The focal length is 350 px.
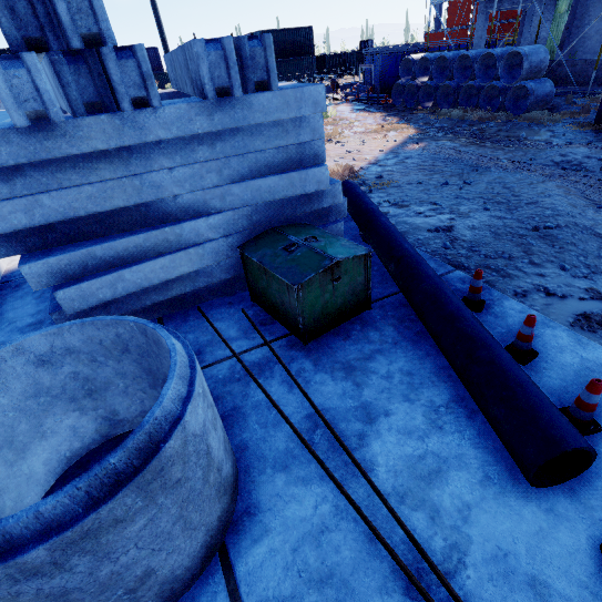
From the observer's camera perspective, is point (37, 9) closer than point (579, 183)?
Yes

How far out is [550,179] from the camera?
24.7 feet

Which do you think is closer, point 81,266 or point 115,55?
point 115,55

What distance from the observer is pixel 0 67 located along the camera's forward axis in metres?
3.14

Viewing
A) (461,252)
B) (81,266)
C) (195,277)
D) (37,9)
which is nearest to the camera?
(37,9)

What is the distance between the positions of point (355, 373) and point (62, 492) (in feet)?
8.60

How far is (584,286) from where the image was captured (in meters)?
4.40

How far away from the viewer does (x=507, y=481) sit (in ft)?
8.24

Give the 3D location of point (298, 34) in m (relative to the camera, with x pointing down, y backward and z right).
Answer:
(-28.66, -39.94, -0.11)

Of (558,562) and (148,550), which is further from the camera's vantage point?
(558,562)

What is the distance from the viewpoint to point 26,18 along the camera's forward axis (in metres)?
3.20

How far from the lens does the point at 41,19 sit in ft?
10.6

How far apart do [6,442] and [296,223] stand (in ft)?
12.3

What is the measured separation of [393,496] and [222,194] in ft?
12.4

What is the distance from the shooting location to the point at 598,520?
7.28 ft

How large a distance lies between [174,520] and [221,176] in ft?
12.1

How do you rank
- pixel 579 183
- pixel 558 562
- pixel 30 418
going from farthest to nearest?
pixel 579 183 → pixel 30 418 → pixel 558 562

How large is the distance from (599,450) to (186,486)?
3.05 meters

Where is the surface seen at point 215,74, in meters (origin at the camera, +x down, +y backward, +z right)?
(-2.32, -3.84, -0.87)

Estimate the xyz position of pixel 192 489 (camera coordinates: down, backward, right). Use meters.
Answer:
(1.10, -2.05, -0.63)

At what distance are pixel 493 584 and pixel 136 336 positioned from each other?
9.47 ft

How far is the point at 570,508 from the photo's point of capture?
2.30 meters

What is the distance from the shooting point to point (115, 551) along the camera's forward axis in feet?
5.63
